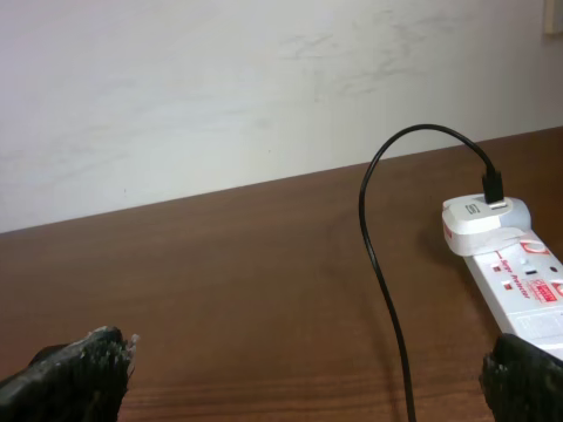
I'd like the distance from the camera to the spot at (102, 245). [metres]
About 0.587 metres.

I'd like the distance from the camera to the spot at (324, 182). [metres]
About 0.589 metres.

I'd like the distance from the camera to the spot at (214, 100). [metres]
About 0.584 metres.

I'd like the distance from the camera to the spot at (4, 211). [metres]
About 0.718 metres.

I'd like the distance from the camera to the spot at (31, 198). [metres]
About 0.700 metres.

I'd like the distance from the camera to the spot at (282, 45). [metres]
About 0.536 metres.

